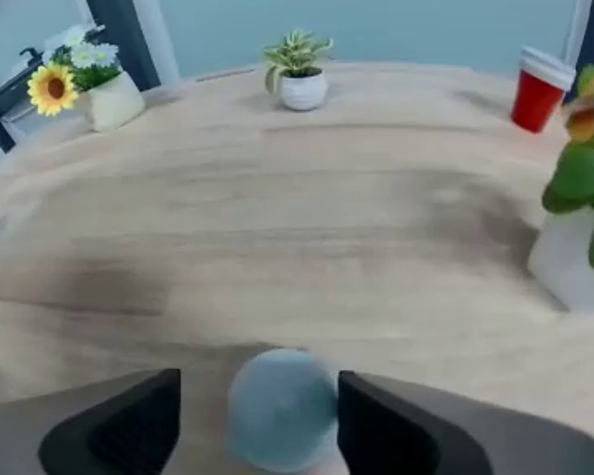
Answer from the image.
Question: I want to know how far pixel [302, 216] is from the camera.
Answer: roughly 19 cm

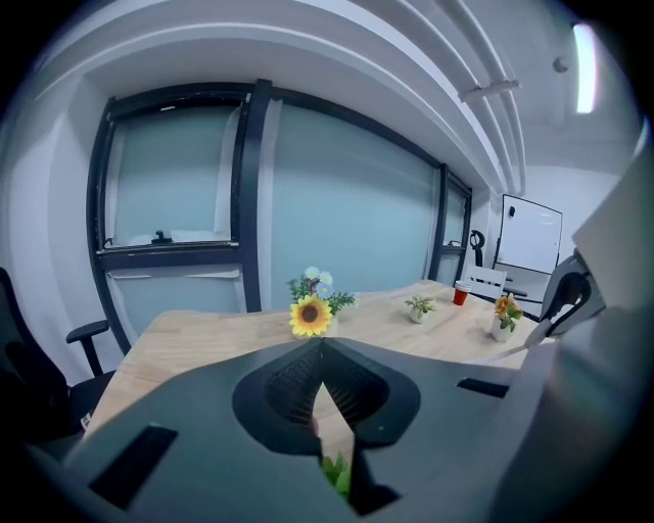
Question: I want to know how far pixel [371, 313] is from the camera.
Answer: roughly 52 cm

